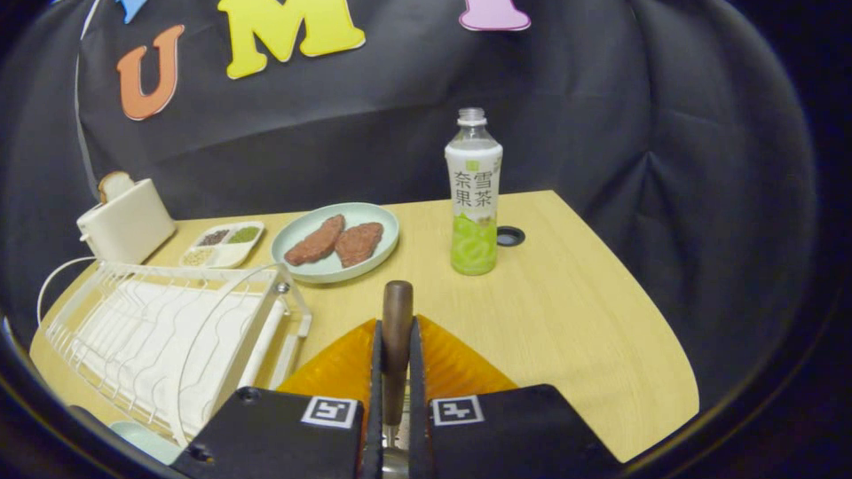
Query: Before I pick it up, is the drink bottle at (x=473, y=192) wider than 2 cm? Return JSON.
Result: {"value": true}
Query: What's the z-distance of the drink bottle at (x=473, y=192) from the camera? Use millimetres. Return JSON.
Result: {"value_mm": 268}
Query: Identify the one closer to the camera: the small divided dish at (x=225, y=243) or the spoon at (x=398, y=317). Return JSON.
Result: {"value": "spoon"}
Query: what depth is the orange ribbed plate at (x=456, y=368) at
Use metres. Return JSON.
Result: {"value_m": 0.093}
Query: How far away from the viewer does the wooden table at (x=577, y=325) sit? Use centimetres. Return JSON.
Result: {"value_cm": 22.9}
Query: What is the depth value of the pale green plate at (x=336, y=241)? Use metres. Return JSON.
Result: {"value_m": 0.409}
